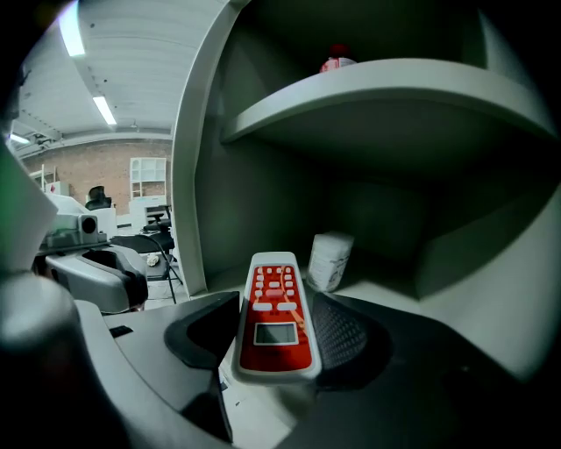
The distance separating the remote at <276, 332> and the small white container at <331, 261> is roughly four inches.
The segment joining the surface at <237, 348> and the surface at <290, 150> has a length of ten inches.
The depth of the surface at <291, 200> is eleven inches.
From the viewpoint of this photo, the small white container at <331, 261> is six inches away.
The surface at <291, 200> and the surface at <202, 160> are seven inches apart.
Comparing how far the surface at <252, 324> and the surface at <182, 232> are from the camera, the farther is the surface at <182, 232>.
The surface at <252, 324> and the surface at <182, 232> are four inches apart.
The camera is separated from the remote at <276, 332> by three inches.
